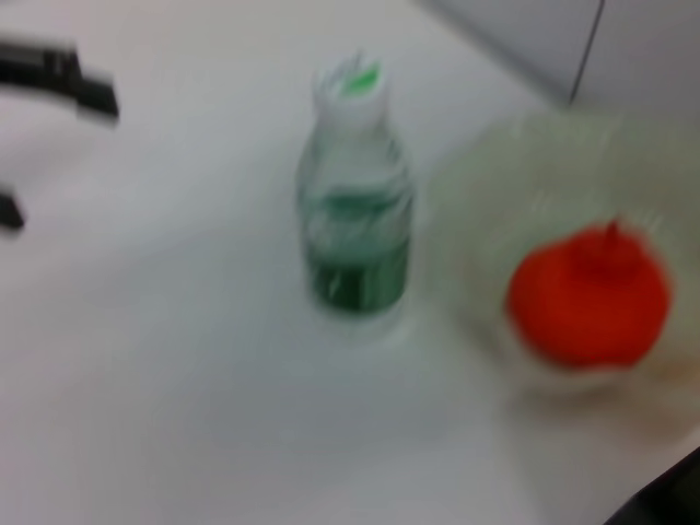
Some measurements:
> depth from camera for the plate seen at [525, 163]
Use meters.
0.441
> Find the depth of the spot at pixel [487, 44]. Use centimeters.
58.4
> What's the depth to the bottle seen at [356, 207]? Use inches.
12.1
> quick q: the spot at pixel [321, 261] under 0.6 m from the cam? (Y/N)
Y
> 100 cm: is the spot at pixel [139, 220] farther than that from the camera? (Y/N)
N
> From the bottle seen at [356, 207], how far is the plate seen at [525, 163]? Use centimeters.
17.9
